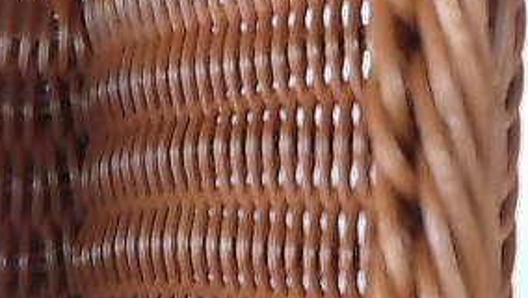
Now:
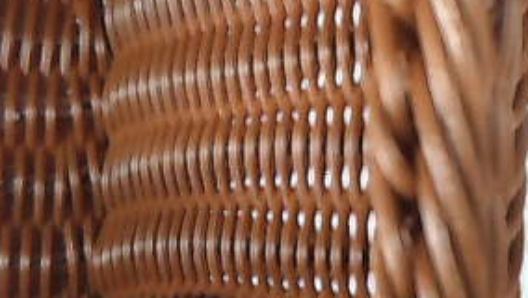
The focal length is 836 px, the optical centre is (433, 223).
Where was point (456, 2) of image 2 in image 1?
moved
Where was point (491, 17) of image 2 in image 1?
moved
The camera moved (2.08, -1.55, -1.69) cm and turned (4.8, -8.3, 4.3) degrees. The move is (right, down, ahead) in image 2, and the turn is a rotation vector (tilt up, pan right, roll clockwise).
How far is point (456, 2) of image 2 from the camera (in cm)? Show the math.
Same point in image 1: it moved, so can't triangulate
Depth ≈ 10.3 cm
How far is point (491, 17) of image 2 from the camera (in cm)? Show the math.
Same point in image 1: it moved, so can't triangulate
Depth ≈ 10.7 cm
